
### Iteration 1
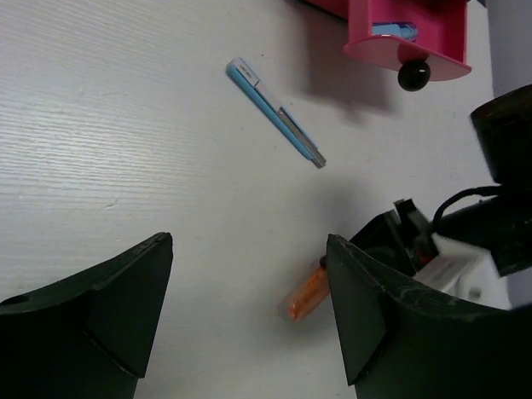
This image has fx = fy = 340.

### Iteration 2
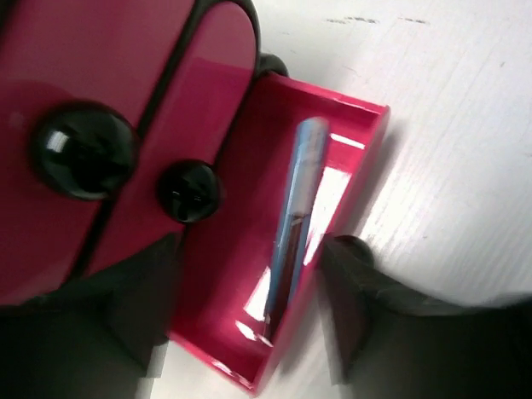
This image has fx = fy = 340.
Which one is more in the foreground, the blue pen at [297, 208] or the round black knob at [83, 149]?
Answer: round black knob
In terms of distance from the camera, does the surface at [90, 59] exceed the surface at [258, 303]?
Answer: No.
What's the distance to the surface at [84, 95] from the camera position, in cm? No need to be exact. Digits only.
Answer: 11
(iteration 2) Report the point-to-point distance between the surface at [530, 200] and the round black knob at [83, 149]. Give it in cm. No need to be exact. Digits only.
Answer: 22
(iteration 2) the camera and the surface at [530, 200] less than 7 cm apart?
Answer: No.
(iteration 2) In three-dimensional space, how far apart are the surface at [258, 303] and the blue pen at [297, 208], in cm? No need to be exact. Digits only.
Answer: 7
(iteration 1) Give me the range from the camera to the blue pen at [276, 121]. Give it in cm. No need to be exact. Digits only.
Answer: 33
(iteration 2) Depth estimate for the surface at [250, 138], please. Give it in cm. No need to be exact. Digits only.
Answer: 24
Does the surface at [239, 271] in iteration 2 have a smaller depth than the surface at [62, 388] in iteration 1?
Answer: No.
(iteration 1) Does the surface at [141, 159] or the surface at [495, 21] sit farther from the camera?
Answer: surface at [495, 21]
